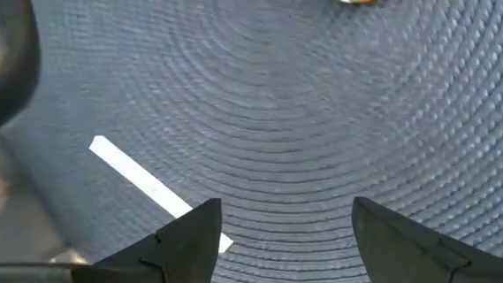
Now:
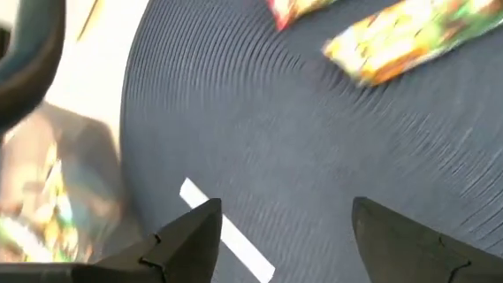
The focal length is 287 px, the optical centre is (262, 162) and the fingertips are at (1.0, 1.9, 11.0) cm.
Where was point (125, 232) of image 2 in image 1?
[18, 212]
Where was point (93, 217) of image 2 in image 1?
out of view
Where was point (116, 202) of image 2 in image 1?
out of view
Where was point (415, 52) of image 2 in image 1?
out of view
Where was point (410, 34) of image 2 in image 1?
out of view
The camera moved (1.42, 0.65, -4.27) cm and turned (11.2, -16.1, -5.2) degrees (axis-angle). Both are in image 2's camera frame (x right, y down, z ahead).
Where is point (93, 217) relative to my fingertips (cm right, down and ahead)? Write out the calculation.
Match in image 1: out of view, so can't triangulate
Depth ≈ 23.2 cm
Right of the camera ≈ -13.8 cm
Down from the camera ≈ 4.6 cm
Offset = (right, down, depth) - fingertips = (-13.8, 4.6, 23.2) - (1.0, 1.9, 11.0) = (-14.8, 2.7, 12.2) cm
Would closing now pinch that exact spot? no
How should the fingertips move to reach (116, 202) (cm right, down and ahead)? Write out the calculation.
Match in image 1: out of view, so can't triangulate
Depth ≈ 23.7 cm
Right of the camera = (x - centre x) * depth / focal length = (116 - 262) * 23.7 / 287 = -12.1 cm
Down from the camera = (y - centre y) * depth / focal length = (202 - 162) * 23.7 / 287 = 3.3 cm
Offset = (right, down, depth) - fingertips = (-12.1, 3.3, 23.7) - (1.0, 1.9, 11.0) = (-13.1, 1.4, 12.7) cm
Would closing now pinch that exact spot? no
